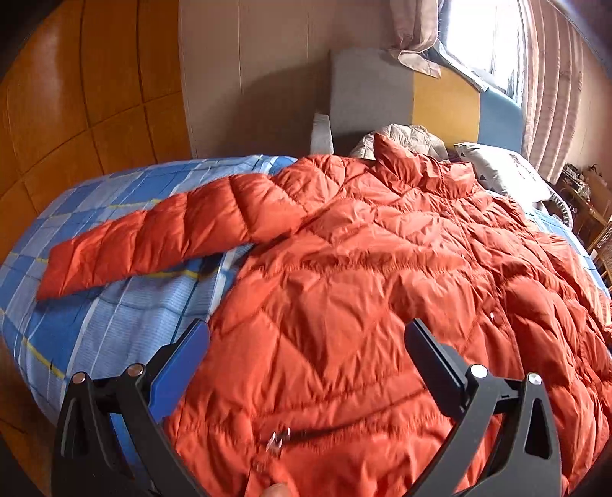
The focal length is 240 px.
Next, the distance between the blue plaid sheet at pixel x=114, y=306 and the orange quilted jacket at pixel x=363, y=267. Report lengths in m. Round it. 0.26
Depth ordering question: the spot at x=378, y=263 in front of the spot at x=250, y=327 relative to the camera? no
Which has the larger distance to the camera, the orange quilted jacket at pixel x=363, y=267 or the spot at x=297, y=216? spot at x=297, y=216
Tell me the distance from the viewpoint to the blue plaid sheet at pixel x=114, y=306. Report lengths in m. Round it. 0.19
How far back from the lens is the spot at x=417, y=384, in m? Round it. 0.13
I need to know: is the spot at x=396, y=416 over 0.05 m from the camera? yes
